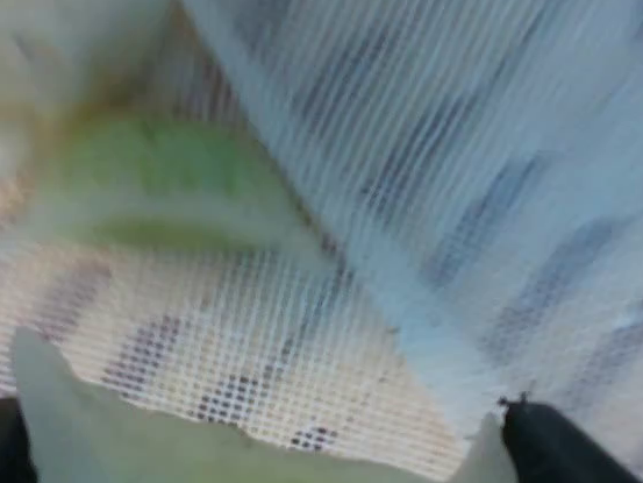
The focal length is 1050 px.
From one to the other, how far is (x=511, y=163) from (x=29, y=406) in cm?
6.7

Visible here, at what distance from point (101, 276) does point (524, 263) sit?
5.6 centimetres

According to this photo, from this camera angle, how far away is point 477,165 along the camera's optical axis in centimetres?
13.5

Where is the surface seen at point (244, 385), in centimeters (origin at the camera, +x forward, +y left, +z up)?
(14.2, 1.0, -2.0)

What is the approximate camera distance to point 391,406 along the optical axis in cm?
14.5

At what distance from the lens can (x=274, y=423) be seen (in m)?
0.144

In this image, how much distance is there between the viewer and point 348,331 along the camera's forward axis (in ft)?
0.460

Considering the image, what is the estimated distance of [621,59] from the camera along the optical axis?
0.457 ft

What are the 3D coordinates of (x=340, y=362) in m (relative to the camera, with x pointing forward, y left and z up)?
(0.142, -0.002, -0.016)

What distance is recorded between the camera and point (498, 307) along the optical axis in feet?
0.467

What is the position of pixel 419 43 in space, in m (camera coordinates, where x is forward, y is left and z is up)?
(0.133, -0.012, 0.025)

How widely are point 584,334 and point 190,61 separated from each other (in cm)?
6.5

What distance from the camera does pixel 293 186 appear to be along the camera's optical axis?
0.134 meters

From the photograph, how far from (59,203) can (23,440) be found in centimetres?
3.5

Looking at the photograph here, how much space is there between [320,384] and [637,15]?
0.208 feet

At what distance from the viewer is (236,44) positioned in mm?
130

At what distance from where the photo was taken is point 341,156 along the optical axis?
0.134 m

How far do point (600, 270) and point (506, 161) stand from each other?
22 mm
